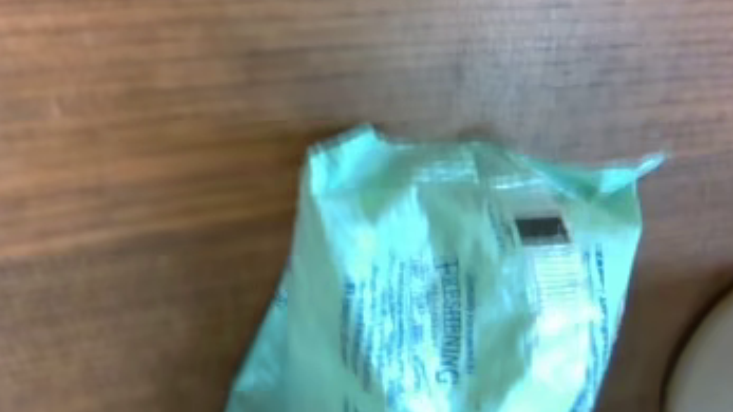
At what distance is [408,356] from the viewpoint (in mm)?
109

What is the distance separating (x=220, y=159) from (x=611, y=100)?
3.66 inches

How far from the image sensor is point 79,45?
0.357ft

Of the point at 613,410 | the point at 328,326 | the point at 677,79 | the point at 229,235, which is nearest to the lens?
the point at 328,326

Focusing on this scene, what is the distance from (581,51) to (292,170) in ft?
0.23

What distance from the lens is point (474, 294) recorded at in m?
0.12

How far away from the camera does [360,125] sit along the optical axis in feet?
0.45

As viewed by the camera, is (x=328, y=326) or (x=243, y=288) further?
(x=243, y=288)

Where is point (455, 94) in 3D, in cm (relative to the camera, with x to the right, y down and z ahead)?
(1.7, -2.3, 14.7)

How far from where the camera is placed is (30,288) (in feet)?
0.38

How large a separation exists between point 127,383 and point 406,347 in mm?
57

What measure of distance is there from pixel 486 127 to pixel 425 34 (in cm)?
2.5

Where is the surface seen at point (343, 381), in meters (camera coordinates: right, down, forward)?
(-0.004, 0.028, 0.109)

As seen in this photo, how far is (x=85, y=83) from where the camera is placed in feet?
0.36

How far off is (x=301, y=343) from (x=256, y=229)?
2.9 cm

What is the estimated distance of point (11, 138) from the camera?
0.11 m

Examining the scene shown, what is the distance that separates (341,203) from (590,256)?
45 millimetres

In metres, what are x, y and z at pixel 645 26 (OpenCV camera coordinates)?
(0.061, -0.040, 0.166)

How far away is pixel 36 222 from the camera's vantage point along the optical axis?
0.11 meters

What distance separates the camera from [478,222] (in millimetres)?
119

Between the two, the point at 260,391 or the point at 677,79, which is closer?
the point at 260,391

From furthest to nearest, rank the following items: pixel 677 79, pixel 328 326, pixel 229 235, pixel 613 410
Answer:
pixel 613 410 → pixel 677 79 → pixel 229 235 → pixel 328 326
